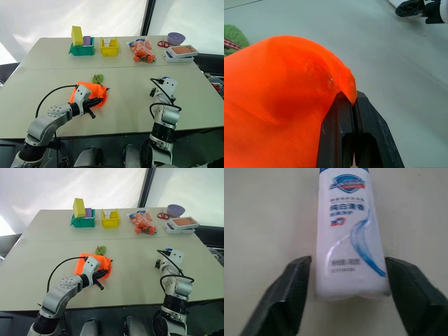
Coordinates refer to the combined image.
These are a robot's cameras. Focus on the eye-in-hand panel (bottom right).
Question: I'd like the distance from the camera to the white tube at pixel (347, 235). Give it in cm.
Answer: 9 cm

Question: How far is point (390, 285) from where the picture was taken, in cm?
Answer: 9 cm

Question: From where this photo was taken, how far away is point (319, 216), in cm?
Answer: 10 cm

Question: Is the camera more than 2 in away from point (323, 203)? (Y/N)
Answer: Y

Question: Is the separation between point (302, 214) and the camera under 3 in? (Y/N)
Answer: N

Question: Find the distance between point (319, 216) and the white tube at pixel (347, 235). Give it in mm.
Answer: 28 mm

